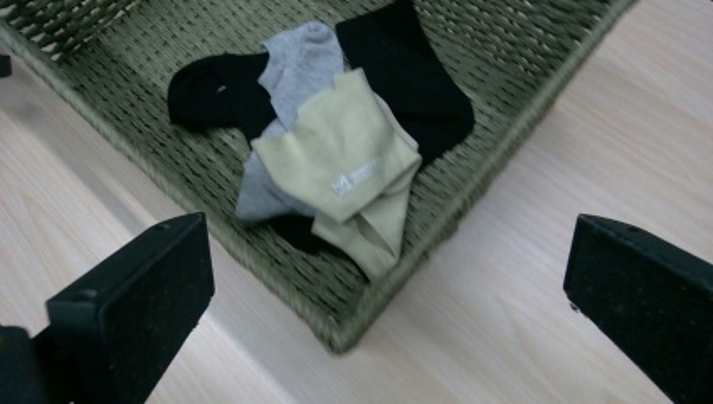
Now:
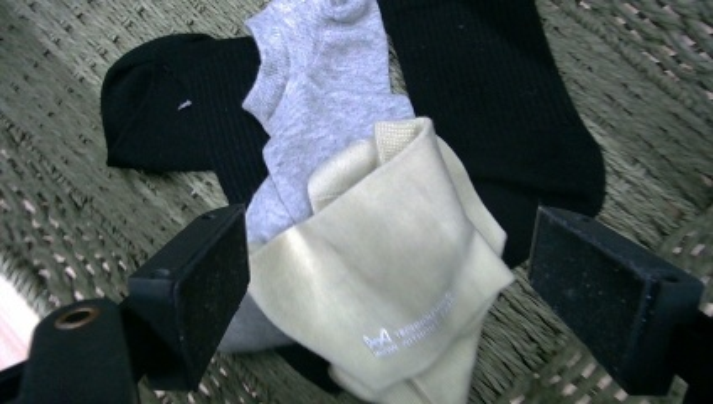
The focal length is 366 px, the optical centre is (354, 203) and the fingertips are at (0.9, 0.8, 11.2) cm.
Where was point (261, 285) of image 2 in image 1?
[268, 156]
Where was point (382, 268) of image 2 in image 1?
[340, 142]
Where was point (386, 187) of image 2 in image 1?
[339, 98]
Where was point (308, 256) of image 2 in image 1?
[297, 144]
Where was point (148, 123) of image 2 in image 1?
[198, 100]
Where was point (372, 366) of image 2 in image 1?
[337, 203]
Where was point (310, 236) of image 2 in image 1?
[297, 130]
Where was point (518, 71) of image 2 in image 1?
[417, 63]
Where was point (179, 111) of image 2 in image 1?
[218, 93]
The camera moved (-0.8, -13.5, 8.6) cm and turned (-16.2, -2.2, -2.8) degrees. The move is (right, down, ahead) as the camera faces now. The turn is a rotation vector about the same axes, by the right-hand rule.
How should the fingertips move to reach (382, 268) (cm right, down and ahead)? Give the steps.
Same point in image 1: (340, 142)
Lens distortion: small
Corrected for the turn = (340, 142) rotated by (16.2, 2.2, 2.8) degrees = (359, 27)
Parallax in y = 27 - 268 = -241 px
Pixels from centre = 27 - 203 = -176 px
Depth = (focal length · move down - pixels from centre · move ahead) / parallax = (366 · (-13.5) - (-176) · 8.6) / (-241) = (-4941 - (-1513.6)) / (-241) = -3427.4 / (-241) = 14.2 cm
Right of the camera = (x - centre x) · depth / focal length = (382 - 354) · 14.2 / 366 = 1.1 cm
Down from the camera = (y - centre y) · depth / focal length = (268 - 203) · 14.2 / 366 = 2.5 cm
Offset = (right, down, depth) - fingertips = (1.1, 2.5, 14.2) - (0.9, 0.8, 11.2) = (0.2, 1.7, 3.0) cm
Would the fingertips close on that exact spot? no
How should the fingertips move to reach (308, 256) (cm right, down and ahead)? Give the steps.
Same point in image 1: (297, 144)
Lens distortion: small
Corrected for the turn = (297, 144) rotated by (16.2, 2.2, 2.8) degrees = (313, 27)
Parallax in y = 27 - 256 = -229 px
Pixels from centre = 27 - 203 = -176 px
Depth = (focal length · move down - pixels from centre · move ahead) / parallax = (366 · (-13.5) - (-176) · 8.6) / (-229) = (-4941 - (-1513.6)) / (-229) = -3427.4 / (-229) = 15.0 cm
Right of the camera = (x - centre x) · depth / focal length = (308 - 354) · 15.0 / 366 = -1.9 cm
Down from the camera = (y - centre y) · depth / focal length = (256 - 203) · 15.0 / 366 = 2.2 cm
Offset = (right, down, depth) - fingertips = (-1.9, 2.2, 15.0) - (0.9, 0.8, 11.2) = (-2.8, 1.4, 3.8) cm
Would the fingertips close on that exact spot? no
